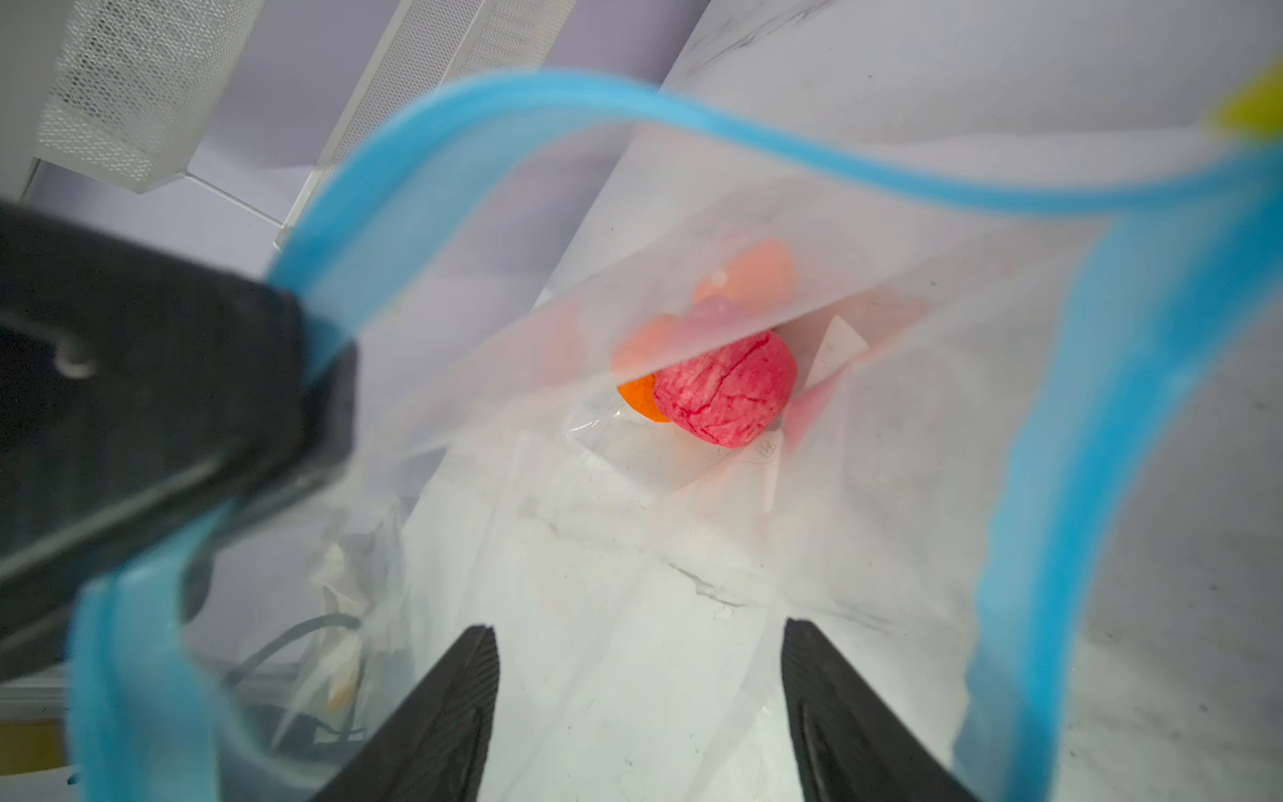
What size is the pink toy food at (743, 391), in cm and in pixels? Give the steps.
Real size ≈ 6.6 cm
Edges: (671, 420), (797, 371)
Apparent size = √((797 − 671)² + (420 − 371)²) = 135 px
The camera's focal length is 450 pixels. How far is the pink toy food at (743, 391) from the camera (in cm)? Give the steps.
Depth = focal length × real size / apparent size = 450 × 6.6 / 135 = 22.0 cm
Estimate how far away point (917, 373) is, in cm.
20.4
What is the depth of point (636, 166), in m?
0.479
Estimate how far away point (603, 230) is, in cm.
47.8
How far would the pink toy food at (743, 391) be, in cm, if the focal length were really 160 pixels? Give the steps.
Depth = focal length × real size / apparent size = 160 × 6.6 / 135 = 7.8 cm
